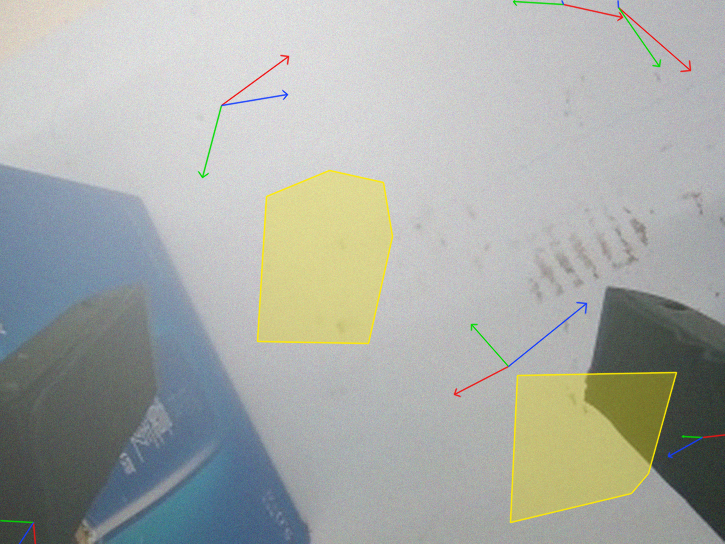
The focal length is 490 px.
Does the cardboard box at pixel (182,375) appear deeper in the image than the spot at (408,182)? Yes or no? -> no
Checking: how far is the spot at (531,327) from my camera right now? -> ~0.301 metres
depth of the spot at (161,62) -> ~0.299 metres
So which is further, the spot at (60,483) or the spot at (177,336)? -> the spot at (177,336)
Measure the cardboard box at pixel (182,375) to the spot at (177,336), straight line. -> ~0.025 metres
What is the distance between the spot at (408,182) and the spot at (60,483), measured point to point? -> ~0.258 metres
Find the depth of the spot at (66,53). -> ~0.301 metres
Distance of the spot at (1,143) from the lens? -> ~0.307 metres
